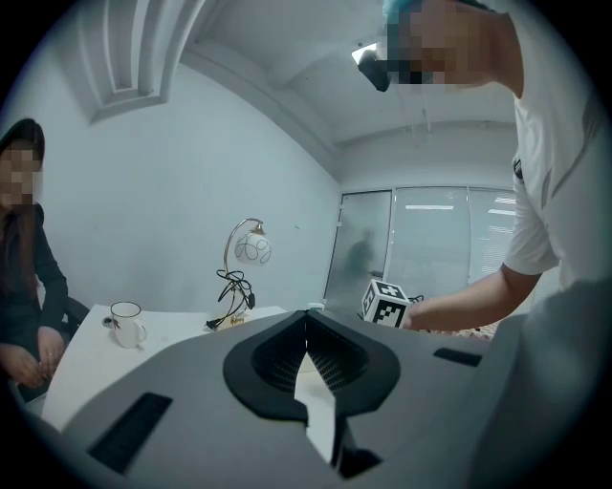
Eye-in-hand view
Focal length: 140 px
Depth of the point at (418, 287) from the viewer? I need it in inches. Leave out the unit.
62.0
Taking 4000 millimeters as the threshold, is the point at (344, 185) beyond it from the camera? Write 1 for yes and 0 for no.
0
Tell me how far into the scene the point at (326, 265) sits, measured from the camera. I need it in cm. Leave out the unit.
241.0
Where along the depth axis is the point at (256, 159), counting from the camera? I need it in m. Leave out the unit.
1.335
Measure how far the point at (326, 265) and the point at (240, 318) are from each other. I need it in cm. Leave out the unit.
201.4
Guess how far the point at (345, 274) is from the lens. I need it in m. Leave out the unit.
2.272
